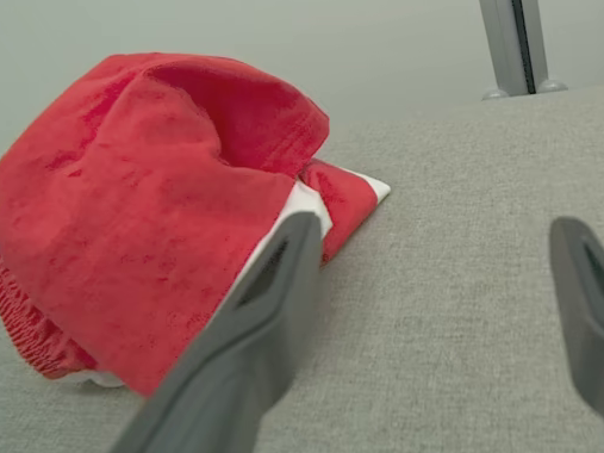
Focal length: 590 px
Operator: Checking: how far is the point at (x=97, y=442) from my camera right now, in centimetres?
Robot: 26.1 centimetres
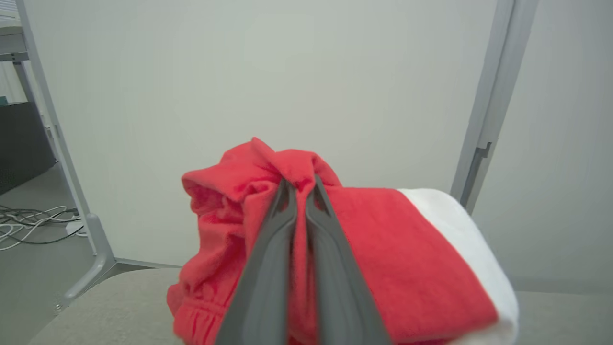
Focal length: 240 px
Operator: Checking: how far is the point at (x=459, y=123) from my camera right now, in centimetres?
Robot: 47.2 centimetres
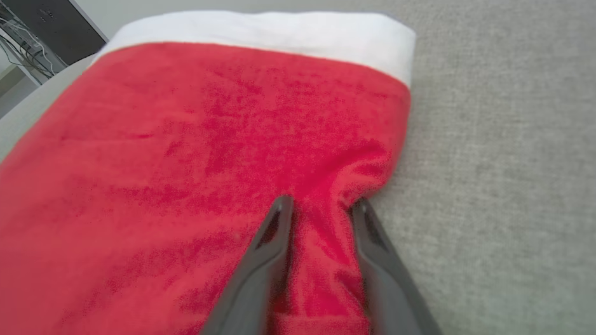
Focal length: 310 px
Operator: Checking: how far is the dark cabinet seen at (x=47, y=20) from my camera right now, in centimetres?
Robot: 154.5 centimetres
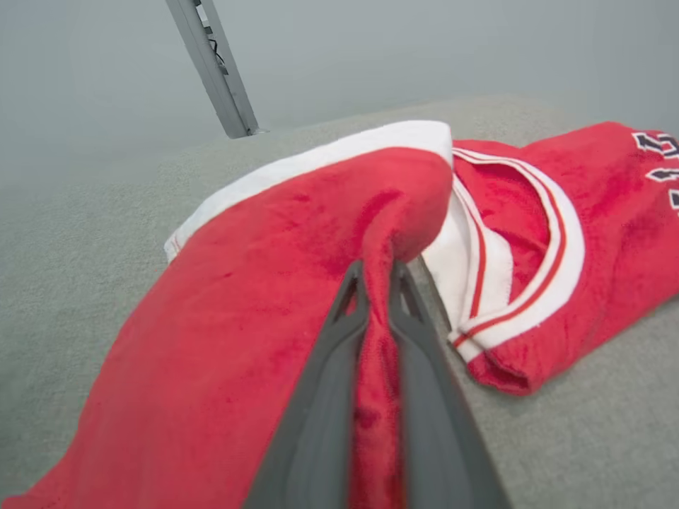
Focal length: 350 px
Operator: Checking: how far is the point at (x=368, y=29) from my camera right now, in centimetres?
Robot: 57.2 centimetres
